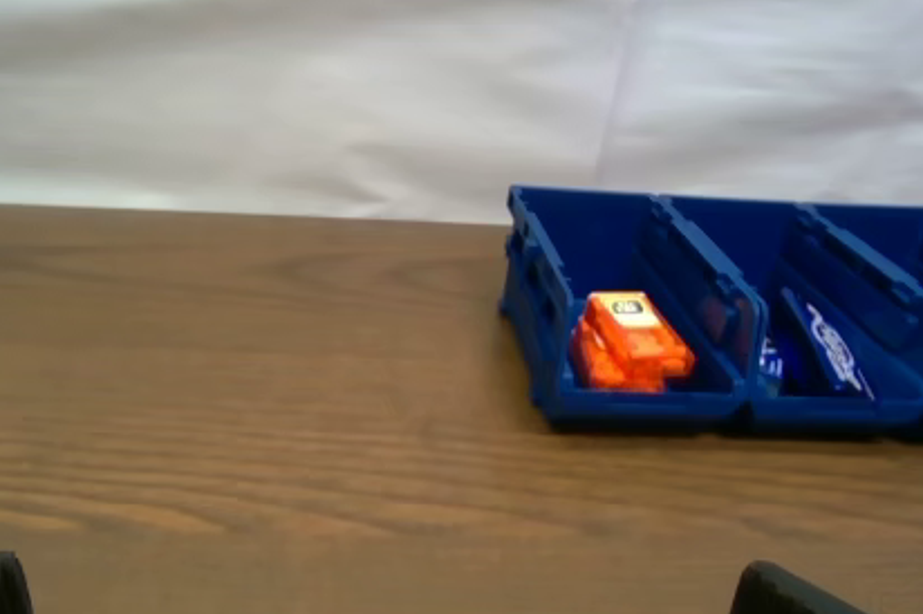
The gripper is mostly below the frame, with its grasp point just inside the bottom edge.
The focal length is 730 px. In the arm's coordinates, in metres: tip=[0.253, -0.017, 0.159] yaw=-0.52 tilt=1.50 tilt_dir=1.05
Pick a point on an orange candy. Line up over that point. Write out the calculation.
Orange candy: pixel (632, 352)
Where the gripper would land: below the image
Error right in the image ≈ 0.131 m
Error up in the image ≈ 0.265 m
Image right, in the arm's axes = (cos(yaw), sin(yaw)) = (cos(-0.52), sin(-0.52)) = (0.868, -0.497)
Image up, in the arm's axes = (-sin(yaw), cos(yaw)) = (0.497, 0.868)
Move = error right * image right + error up * image up = 0.131 * (0.868, -0.497) + 0.265 * (0.497, 0.868) = (0.245, 0.165) m
New position = tip + move = (0.253, -0.017) + (0.245, 0.165) = (0.498, 0.148) m
Length of the move = sqrt(0.245^2 + 0.165^2) = 0.295 m
Lined up before the move (within 0.02 m)? 0.295 >= 0.02, so no
